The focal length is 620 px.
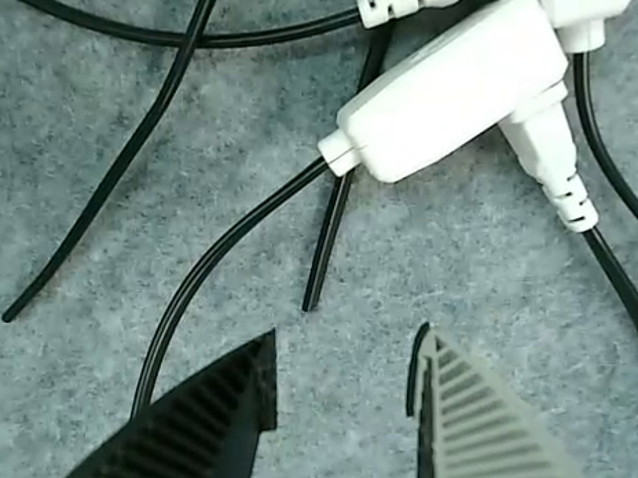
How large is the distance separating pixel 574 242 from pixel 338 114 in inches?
3.01

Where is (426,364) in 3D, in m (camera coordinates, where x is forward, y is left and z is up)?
(0.114, -0.020, -0.023)

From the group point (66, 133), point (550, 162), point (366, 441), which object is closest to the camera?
point (550, 162)

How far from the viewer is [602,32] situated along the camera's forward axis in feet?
0.476

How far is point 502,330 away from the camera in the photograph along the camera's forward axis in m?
0.183

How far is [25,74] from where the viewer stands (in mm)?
167

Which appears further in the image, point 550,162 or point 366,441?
point 366,441

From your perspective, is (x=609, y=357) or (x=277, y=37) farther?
(x=609, y=357)

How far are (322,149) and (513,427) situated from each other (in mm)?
78

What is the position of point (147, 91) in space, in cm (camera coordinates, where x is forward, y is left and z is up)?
(16.7, 4.6, 3.9)

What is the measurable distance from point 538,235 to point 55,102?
137 millimetres

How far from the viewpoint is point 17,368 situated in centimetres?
19.3

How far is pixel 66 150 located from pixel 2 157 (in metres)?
0.019

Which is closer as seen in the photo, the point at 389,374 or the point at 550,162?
the point at 550,162

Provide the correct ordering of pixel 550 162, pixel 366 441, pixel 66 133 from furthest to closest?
pixel 366 441
pixel 66 133
pixel 550 162

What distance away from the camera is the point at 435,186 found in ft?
0.566

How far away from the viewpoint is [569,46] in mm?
147

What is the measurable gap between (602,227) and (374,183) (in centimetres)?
6.4

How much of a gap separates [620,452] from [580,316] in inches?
1.98

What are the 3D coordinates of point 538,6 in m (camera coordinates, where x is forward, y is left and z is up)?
(0.134, -0.046, 0.049)

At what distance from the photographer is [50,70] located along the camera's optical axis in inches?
6.54

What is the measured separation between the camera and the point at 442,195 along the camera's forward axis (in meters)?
0.173

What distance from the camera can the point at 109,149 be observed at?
0.562ft
